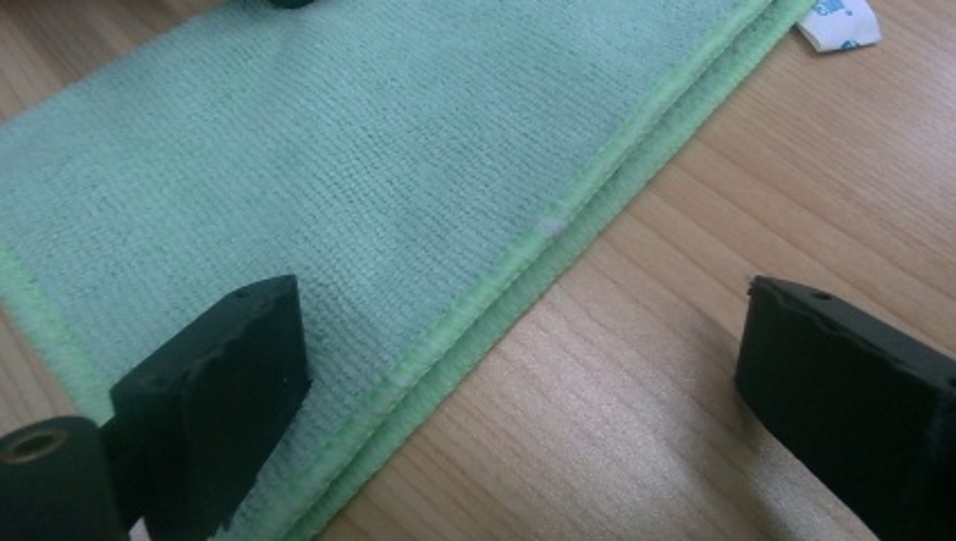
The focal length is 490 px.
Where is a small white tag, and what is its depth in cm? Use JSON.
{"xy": [839, 23], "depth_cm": 13.6}
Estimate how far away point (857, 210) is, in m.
0.114
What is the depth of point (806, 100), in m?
0.129
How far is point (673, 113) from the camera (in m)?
0.124
